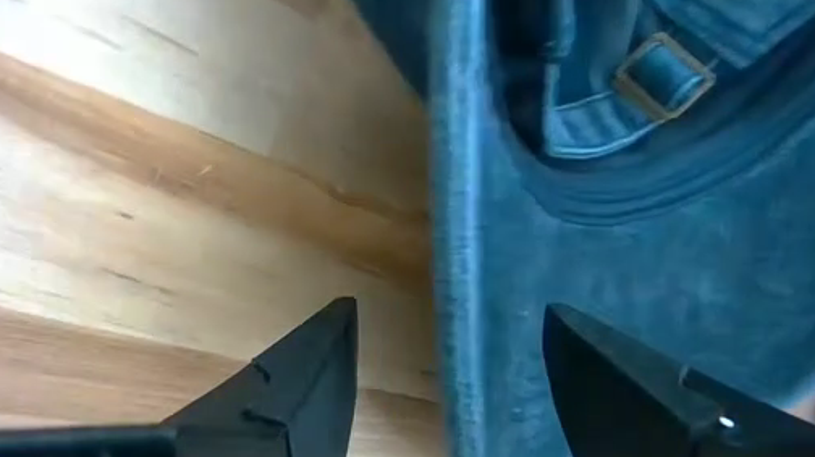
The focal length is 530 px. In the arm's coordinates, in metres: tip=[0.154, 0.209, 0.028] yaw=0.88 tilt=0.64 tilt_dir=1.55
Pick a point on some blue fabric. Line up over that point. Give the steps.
Blue fabric: at (702, 225)
Going straight down, the gripper lands at: (402, 312)
Offset right in the image ≈ 0.091 m
Offset up in the image ≈ 0.022 m
Image right, in the arm's axes = (cos(yaw), sin(yaw)) = (cos(0.88), sin(0.88)) = (0.637, 0.771)
Image up, in the arm's axes = (-sin(yaw), cos(yaw)) = (-0.771, 0.637)
Move = offset right × image right + offset up × image up = 0.091 × (0.637, 0.771) + 0.022 × (-0.771, 0.637) = (0.041, 0.084) m
New position = tip + move = (0.154, 0.209) + (0.041, 0.084) = (0.195, 0.293) m
Length of the move = √(0.041² + 0.084²) = 0.093 m
Lined up before the move (within 0.02 m)? 0.093 ≥ 0.02, so no
